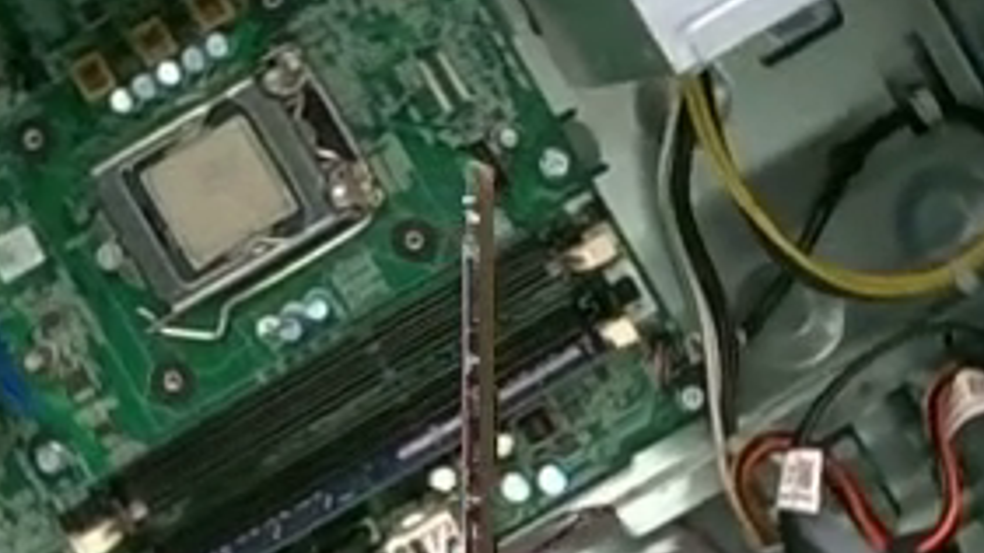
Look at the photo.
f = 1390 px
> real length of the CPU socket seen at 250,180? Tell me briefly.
About 6.8 centimetres.
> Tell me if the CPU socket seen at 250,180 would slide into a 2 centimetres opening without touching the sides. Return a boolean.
false
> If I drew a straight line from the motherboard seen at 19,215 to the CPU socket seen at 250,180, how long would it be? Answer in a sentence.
That's roughly 6.4 centimetres.
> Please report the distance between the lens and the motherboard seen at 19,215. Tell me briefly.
37.4 centimetres from the camera.
